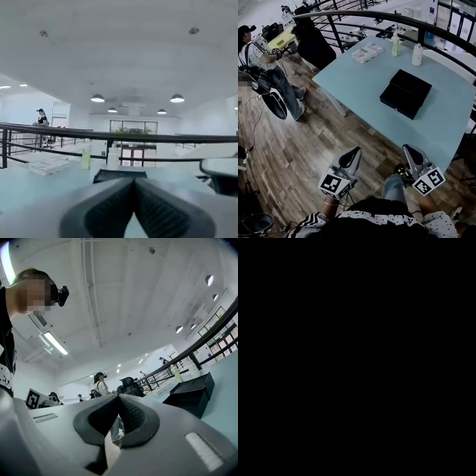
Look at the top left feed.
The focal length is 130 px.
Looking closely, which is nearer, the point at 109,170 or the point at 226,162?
the point at 226,162

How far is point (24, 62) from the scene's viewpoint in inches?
109.63

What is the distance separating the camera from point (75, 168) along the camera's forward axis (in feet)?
2.92

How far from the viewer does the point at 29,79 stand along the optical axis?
10.412ft

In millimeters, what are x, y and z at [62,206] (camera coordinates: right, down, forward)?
(-33, 51, 63)

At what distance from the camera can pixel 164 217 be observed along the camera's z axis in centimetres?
7.0

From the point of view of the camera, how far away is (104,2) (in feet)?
6.95

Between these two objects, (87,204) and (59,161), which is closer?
(87,204)

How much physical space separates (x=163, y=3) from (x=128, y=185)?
316.7cm

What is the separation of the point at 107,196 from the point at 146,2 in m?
3.15

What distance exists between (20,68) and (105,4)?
8.518ft

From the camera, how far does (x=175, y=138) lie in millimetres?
1109

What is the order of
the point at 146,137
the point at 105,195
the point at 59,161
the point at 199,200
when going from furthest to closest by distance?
the point at 146,137 → the point at 59,161 → the point at 105,195 → the point at 199,200

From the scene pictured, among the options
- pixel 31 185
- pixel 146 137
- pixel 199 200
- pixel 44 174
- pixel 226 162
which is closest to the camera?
pixel 199 200

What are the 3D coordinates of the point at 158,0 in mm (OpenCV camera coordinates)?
(758, -2395, 1906)

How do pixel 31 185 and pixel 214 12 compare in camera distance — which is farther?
pixel 214 12

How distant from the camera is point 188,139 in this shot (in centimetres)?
108.3

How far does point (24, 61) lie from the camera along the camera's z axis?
9.085 ft

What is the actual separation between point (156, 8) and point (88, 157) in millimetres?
3045

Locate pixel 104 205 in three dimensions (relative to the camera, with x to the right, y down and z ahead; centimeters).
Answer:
(-1.0, 5.7, 7.5)

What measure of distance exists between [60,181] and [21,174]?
0.853 feet

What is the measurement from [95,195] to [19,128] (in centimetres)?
176.3

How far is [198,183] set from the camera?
2.067ft
